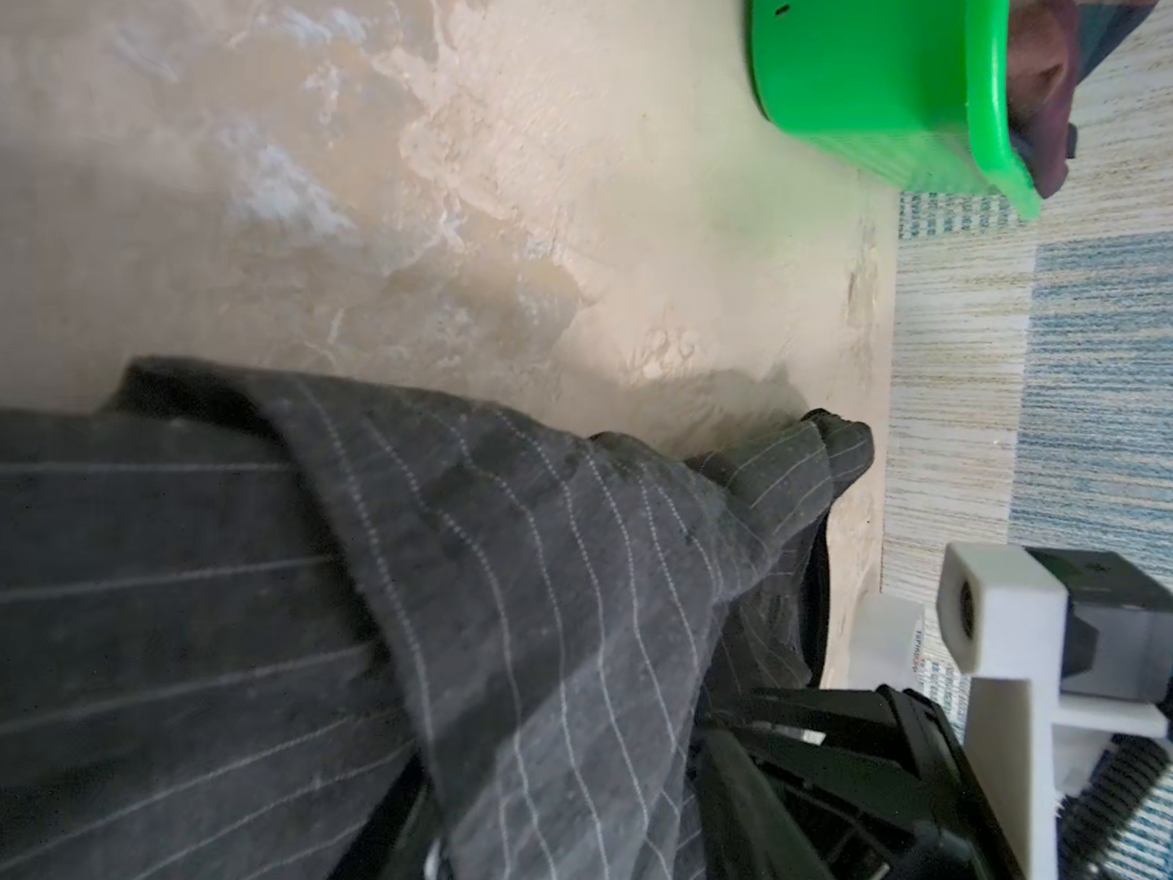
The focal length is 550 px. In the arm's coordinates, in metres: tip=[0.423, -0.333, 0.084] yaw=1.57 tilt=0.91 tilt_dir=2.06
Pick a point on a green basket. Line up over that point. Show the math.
Green basket: at (879, 55)
Going straight down, the gripper lands at: (376, 651)
Error right in the picture ≈ 0.172 m
Error up in the picture ≈ 0.179 m
Picture right, in the arm's axes = (cos(yaw), sin(yaw)) = (cos(1.57), sin(1.57)) = (0.001, 1.000)
Picture up, in the arm's axes = (-sin(yaw), cos(yaw)) = (-1.000, 0.001)
Move = error right × picture right + error up × picture up = 0.172 × (0.001, 1.000) + 0.179 × (-1.000, 0.001) = (-0.179, 0.172) m
Target = tip + move = (0.423, -0.333) + (-0.179, 0.172) = (0.244, -0.161) m
Distance to move = √((-0.179)² + 0.172²) = 0.248 m
Already lined up (within 0.02 m)? 0.248 ≥ 0.02, so no
